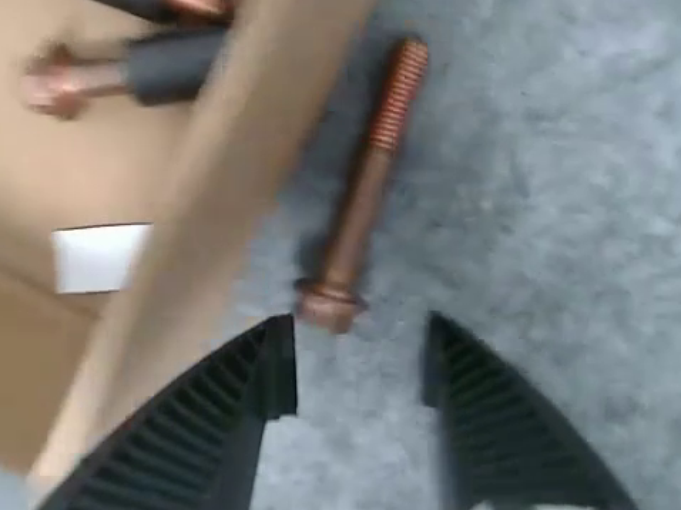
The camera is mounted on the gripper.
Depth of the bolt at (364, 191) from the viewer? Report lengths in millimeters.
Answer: 160 millimeters
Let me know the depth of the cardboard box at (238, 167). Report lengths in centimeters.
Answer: 12.5 centimeters
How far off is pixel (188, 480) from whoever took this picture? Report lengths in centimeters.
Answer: 8.9 centimeters
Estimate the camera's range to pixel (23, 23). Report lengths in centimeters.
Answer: 17.8 centimeters
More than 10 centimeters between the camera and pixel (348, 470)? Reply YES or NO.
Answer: YES
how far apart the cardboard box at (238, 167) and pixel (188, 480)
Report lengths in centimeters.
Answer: 6.0 centimeters
